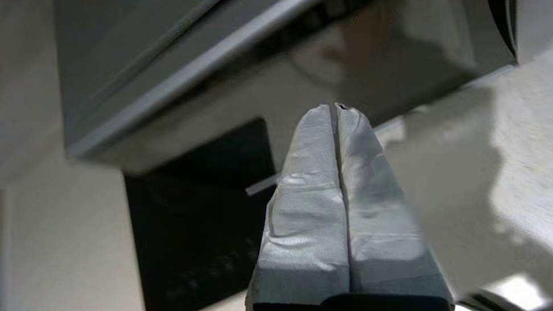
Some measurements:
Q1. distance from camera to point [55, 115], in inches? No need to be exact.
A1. 31 inches

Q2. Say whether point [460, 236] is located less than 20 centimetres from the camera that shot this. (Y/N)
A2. N

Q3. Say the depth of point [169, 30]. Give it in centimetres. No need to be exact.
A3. 25 centimetres

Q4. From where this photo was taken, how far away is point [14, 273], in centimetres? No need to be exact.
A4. 84 centimetres

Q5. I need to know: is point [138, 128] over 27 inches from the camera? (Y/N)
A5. N

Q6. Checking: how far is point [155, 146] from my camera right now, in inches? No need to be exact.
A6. 13 inches

